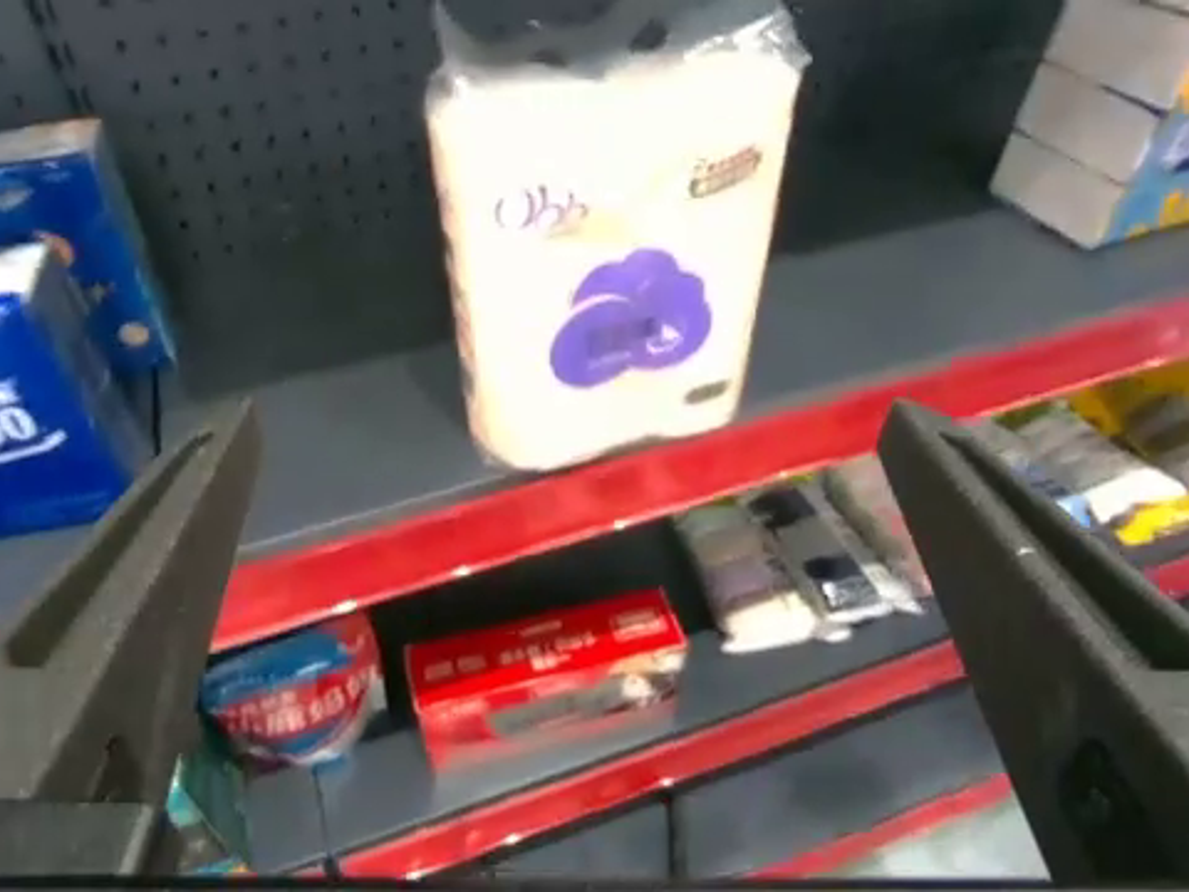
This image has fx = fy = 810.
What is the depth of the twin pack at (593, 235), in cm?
38.9
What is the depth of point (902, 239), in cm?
59.3
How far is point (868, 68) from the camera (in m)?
0.68
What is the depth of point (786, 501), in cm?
86.6
